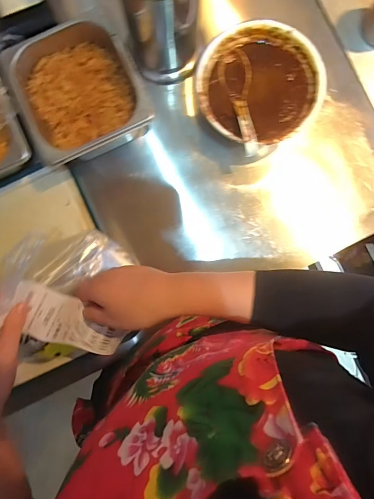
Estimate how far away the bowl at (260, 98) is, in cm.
50.7
